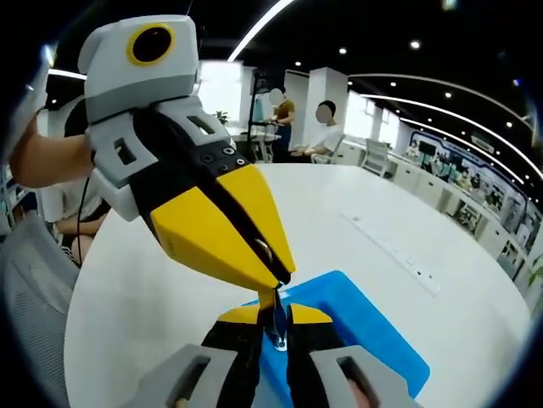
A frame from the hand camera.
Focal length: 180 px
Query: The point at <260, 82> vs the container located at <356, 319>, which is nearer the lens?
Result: The container located at <356, 319>
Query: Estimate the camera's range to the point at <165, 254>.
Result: 24.7cm
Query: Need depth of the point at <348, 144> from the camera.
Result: 274.3cm
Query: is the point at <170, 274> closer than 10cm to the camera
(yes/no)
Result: No
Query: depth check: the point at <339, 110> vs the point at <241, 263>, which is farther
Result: The point at <339, 110>
